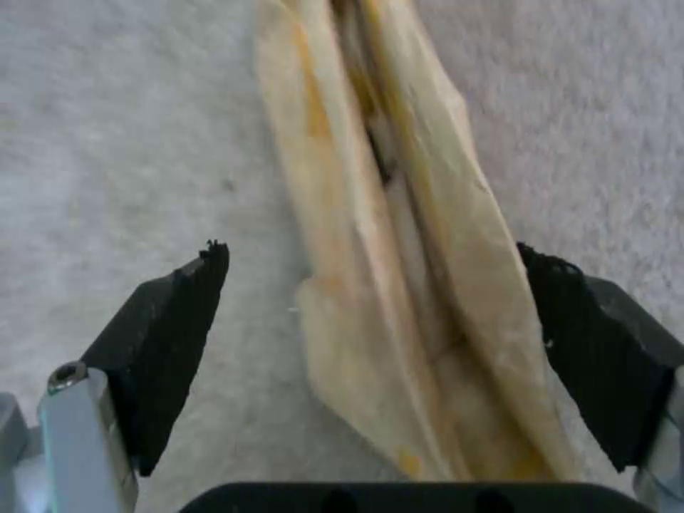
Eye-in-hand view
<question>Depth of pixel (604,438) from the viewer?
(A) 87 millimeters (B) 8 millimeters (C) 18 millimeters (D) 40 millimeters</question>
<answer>A</answer>
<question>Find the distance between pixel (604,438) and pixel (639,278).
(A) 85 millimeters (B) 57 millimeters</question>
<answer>A</answer>
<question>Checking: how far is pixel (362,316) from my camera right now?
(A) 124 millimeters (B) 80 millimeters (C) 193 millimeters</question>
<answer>A</answer>
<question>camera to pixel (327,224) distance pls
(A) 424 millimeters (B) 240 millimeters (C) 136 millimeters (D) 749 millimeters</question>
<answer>C</answer>
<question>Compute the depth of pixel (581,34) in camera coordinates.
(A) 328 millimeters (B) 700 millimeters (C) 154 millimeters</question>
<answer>C</answer>
